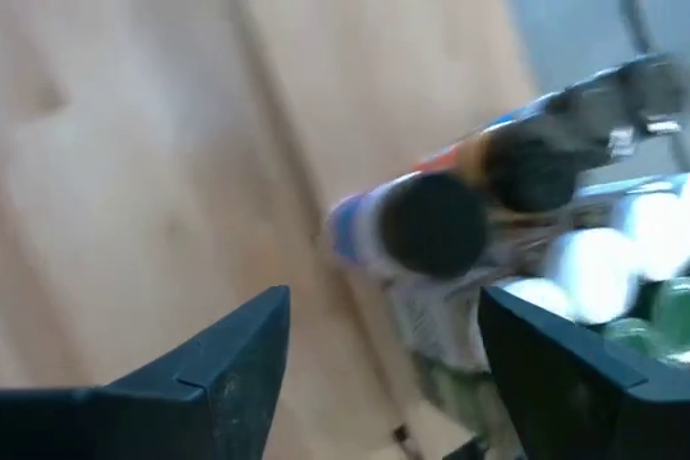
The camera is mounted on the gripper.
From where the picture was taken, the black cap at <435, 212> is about 16.1 cm away.
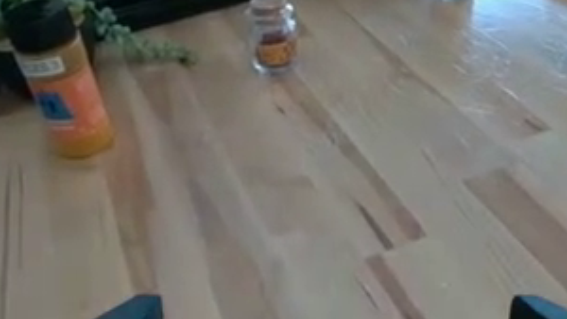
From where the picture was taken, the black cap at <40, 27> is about 41.1 cm away.
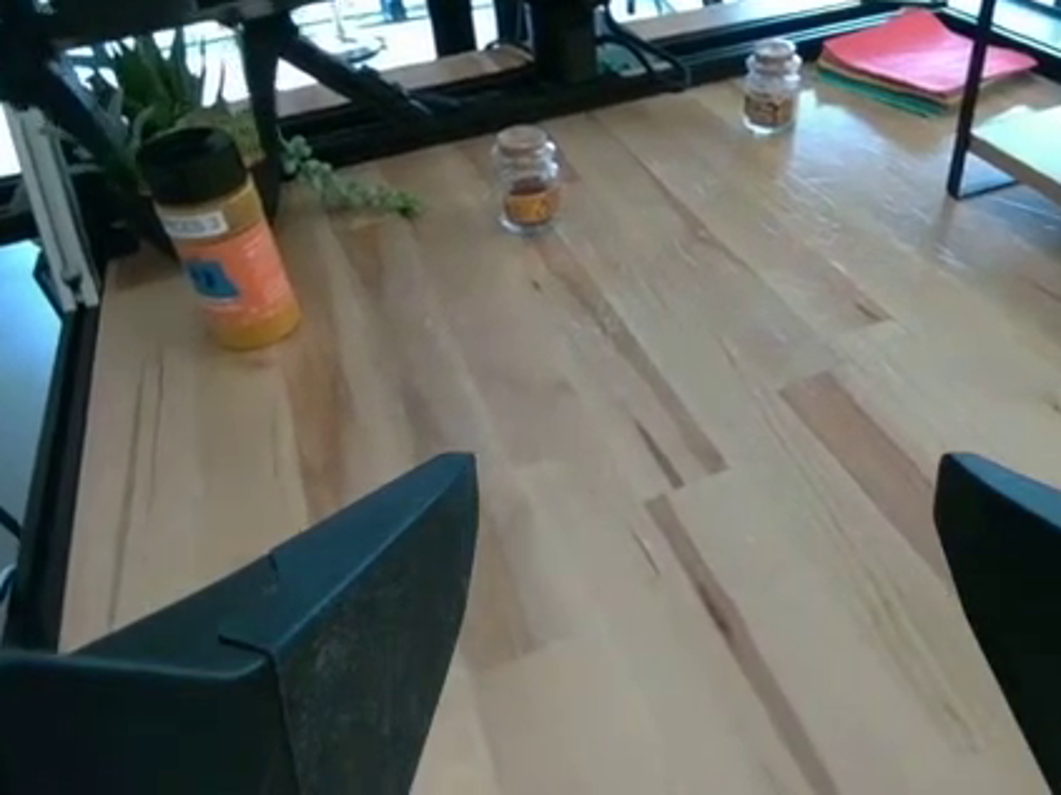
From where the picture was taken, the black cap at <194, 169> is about 38.5 cm away.
